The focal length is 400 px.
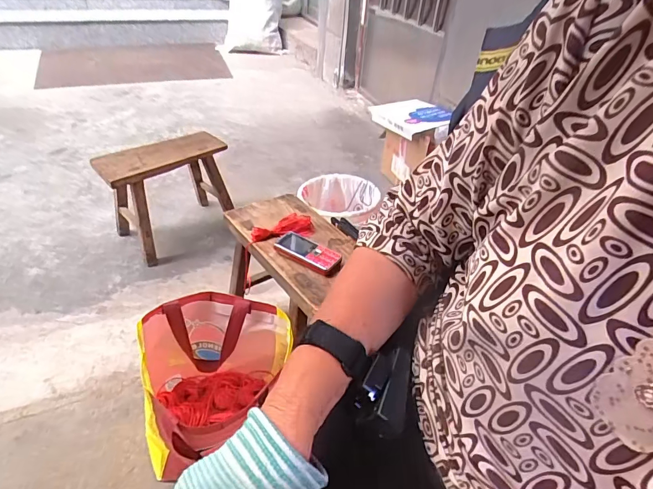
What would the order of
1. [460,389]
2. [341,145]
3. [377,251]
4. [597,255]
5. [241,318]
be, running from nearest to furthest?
1. [597,255]
2. [460,389]
3. [377,251]
4. [241,318]
5. [341,145]

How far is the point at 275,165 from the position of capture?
5.248 ft

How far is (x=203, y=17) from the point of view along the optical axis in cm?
213.7

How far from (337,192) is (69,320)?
0.771 metres

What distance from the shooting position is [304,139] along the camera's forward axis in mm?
1684

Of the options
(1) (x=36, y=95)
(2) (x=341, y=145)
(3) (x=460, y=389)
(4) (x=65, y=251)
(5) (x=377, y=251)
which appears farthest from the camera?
(1) (x=36, y=95)

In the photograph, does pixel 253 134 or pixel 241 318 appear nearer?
pixel 241 318

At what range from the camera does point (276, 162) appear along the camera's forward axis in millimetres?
1609

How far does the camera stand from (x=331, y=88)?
1968 mm

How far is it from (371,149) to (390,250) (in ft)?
4.583

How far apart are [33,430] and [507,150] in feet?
3.116

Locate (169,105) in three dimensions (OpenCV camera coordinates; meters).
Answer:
(-0.728, -0.641, 1.846)

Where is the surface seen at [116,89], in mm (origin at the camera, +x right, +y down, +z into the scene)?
(-1019, -751, 1938)

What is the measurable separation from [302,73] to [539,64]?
2011 mm

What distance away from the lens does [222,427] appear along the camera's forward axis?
0.532m

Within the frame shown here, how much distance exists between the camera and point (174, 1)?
2.337 m

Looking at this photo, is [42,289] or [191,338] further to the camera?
[42,289]

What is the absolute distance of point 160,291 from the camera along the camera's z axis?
108.7 centimetres

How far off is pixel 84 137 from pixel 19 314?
36.77 inches

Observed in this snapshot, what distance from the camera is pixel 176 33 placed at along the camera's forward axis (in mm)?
2349

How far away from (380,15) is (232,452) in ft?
5.752

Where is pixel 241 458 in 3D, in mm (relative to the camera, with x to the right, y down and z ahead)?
(-54, 136, 254)
